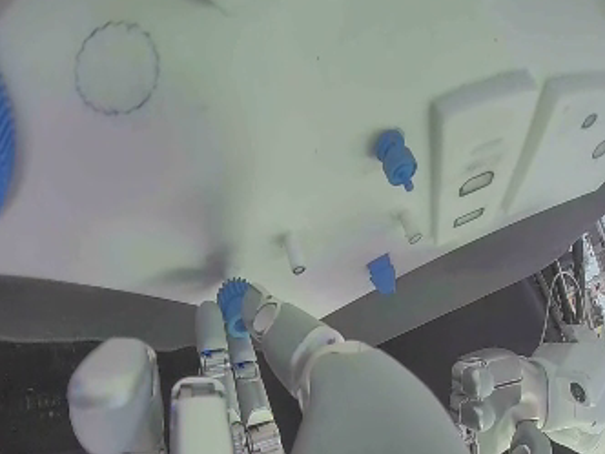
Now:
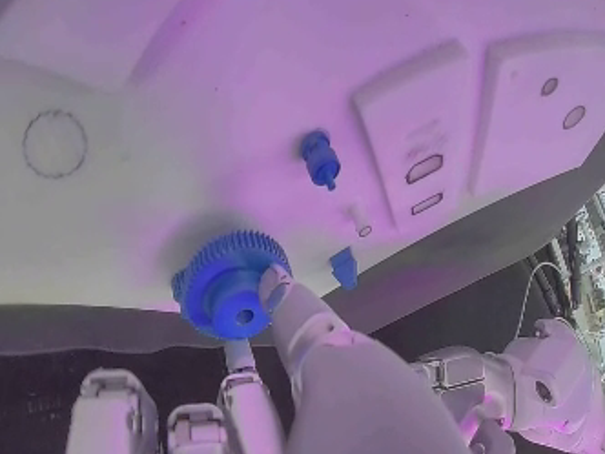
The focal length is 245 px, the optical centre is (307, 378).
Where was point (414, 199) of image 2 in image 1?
[459, 212]
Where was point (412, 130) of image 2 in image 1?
[477, 146]
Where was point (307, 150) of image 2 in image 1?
[382, 148]
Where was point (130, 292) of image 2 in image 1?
[160, 281]
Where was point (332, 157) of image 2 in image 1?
[410, 158]
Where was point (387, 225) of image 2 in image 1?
[428, 234]
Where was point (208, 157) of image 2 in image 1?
[284, 134]
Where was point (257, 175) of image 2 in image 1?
[327, 166]
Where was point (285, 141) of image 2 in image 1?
[362, 136]
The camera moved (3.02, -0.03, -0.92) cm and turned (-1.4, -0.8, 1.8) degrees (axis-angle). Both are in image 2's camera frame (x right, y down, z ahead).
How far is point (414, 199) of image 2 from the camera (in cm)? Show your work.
Match in image 1: (459, 212)
Lens distortion: too large to triangulate
Estimated depth ≈ 13.8 cm
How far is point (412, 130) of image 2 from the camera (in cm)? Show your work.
Match in image 1: (477, 146)
Lens distortion: too large to triangulate
Estimated depth ≈ 8.6 cm
